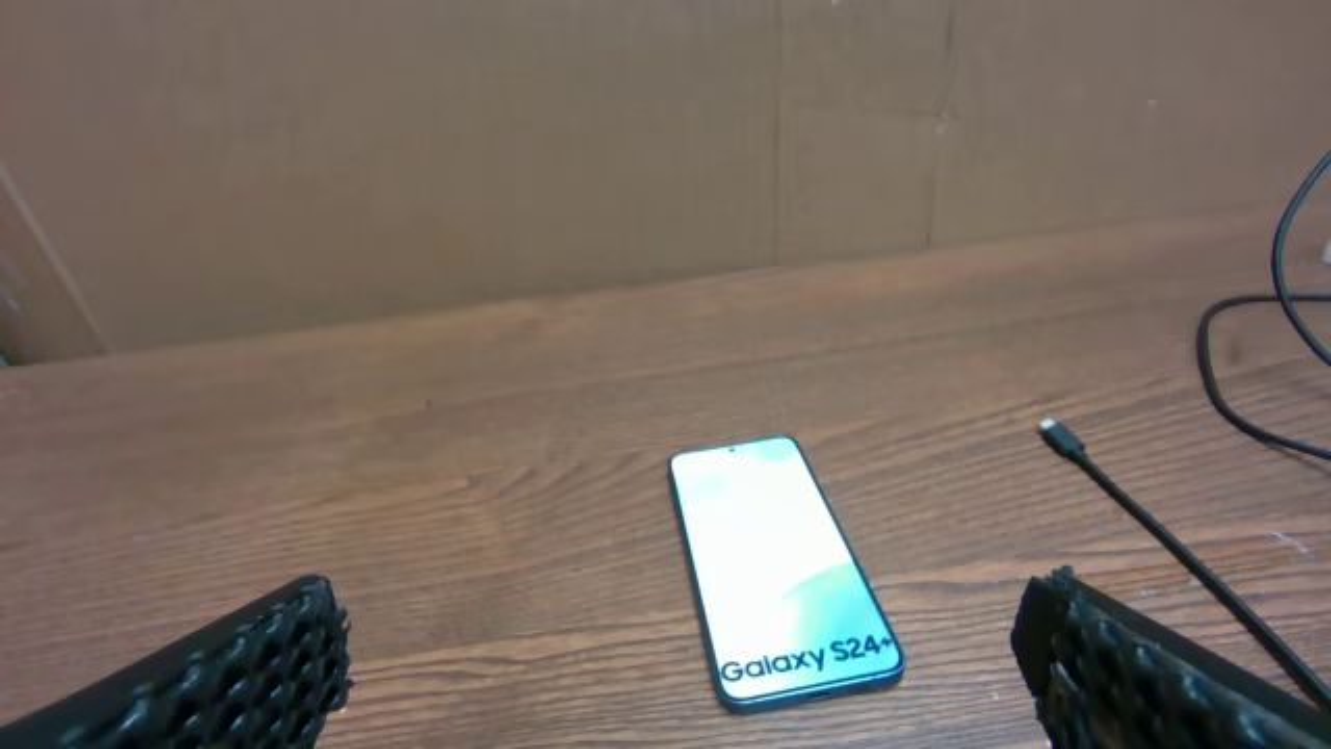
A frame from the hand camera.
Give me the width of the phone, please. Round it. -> 7 cm.
